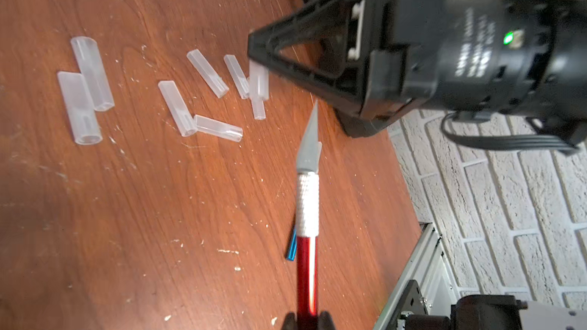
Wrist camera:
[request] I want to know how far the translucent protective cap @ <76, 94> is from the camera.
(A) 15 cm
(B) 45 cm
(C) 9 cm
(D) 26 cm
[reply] (A)
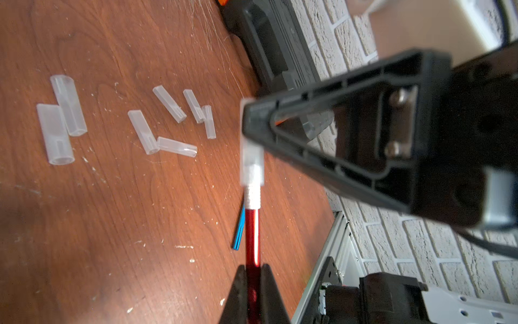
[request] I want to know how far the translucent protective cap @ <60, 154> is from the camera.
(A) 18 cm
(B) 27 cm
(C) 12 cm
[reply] (C)
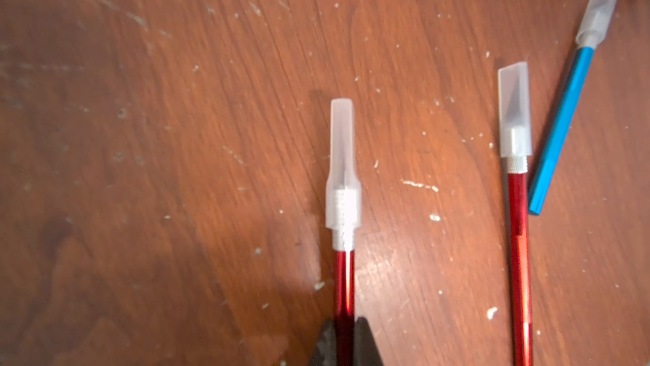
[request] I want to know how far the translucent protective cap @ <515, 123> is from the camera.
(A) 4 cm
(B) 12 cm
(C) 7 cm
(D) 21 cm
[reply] (B)
